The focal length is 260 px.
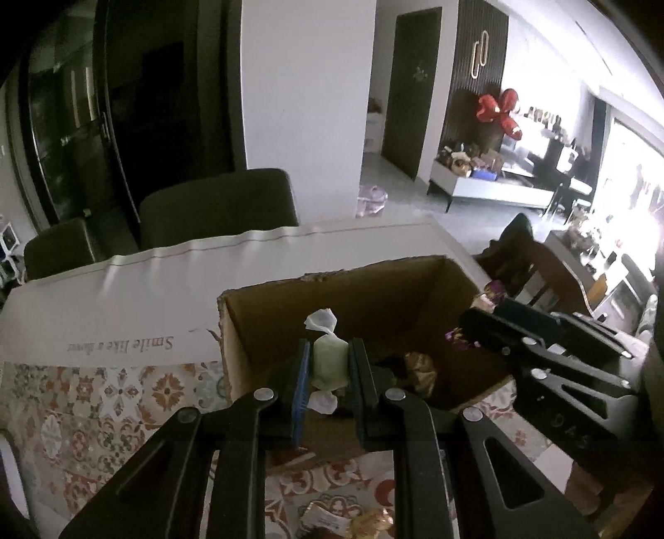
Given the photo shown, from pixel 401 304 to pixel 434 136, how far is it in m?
2.458

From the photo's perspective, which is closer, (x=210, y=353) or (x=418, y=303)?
(x=418, y=303)

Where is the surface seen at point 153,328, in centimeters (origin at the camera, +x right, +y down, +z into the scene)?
(-28.3, 7.5, 33.7)

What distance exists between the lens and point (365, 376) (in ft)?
0.307

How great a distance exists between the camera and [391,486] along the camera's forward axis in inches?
8.28

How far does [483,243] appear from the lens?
71.83 inches

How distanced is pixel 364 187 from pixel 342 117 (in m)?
0.763

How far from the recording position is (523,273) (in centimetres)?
52.5

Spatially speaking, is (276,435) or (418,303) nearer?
(276,435)

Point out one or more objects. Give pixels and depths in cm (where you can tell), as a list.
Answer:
- tablecloth [104,406]
- pale green twist-wrapped candy [330,363]: 12.0 cm
- open cardboard box [332,277]: 22.4 cm

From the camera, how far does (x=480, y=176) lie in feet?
6.106

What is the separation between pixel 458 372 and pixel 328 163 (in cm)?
120.2

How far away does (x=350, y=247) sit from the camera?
50.0 centimetres

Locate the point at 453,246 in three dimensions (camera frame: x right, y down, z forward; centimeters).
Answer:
(28.0, -8.1, 52.2)

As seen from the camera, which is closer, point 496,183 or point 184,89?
point 184,89

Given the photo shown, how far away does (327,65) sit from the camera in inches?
32.72

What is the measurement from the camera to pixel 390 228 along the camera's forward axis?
0.552 metres

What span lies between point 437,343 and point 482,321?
0.186 metres
